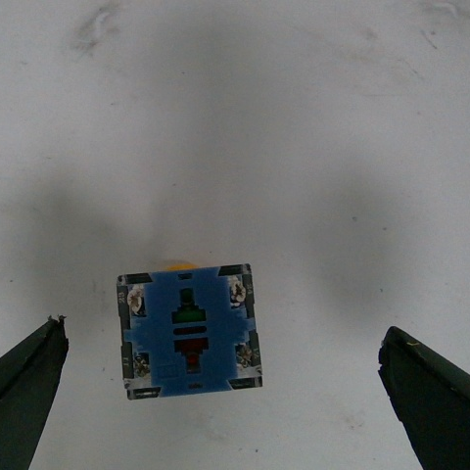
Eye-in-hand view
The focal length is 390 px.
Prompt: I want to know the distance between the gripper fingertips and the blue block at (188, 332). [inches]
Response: About 0.4 inches from the blue block at (188, 332).

